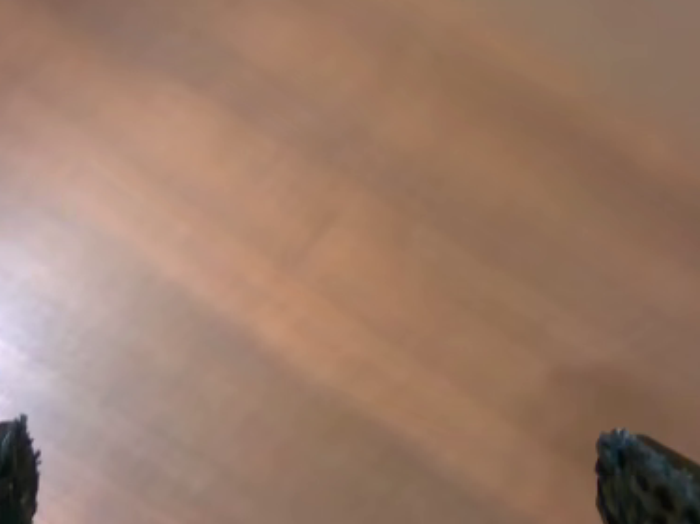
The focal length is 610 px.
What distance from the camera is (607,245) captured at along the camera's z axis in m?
0.444

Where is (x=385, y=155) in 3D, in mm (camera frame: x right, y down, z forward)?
(24, -73, 413)

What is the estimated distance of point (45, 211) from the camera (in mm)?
312

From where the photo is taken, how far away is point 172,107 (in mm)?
374

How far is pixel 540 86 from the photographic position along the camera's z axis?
51.4cm

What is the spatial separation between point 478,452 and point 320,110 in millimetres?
240

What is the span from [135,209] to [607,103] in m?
0.416

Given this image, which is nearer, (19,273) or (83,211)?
(19,273)

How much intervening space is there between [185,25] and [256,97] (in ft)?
0.251

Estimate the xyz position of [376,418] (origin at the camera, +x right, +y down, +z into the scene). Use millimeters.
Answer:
(13, 81, 318)

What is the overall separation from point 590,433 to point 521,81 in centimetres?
29.4

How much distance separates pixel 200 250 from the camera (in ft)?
1.084

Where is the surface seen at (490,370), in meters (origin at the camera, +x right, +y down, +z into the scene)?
(0.081, 0.063, 0.357)

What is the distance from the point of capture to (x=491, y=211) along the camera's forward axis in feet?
1.384

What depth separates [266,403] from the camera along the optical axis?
302 mm

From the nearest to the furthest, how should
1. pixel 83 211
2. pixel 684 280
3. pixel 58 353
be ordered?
1. pixel 58 353
2. pixel 83 211
3. pixel 684 280

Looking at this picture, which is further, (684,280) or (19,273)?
(684,280)

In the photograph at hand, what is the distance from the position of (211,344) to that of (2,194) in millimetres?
135

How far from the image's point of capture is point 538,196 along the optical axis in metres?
0.444

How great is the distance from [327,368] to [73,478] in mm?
130

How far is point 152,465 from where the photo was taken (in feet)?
0.889

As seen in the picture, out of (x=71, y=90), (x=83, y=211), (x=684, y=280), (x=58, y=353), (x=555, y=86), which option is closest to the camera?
(x=58, y=353)
